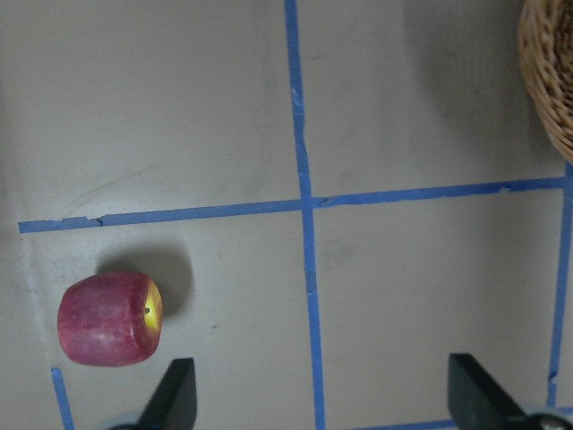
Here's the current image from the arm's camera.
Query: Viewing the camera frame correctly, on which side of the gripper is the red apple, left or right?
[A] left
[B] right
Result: A
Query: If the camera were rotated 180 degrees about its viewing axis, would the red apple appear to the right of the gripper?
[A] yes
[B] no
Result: A
